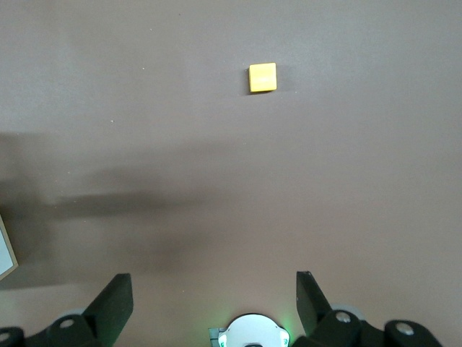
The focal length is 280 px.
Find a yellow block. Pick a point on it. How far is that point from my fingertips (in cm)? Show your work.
Where the fingertips would meet: pixel (214, 276), depth ≈ 16.4 cm
Yellow block: pixel (262, 74), depth ≈ 55.1 cm
Ahead = object depth - fingertip depth = 55.1 - 16.4 = 38.7 cm
Right of the fingertips ≈ 6.9 cm
Down from the fingertips ≈ -25.8 cm
Straight-line distance = √(ahead² + right² + down²) = √(38.7² + 6.9² + (-25.8)²) = 47.0 cm
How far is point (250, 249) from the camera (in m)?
0.68
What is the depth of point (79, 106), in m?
0.60
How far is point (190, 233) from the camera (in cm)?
67.4
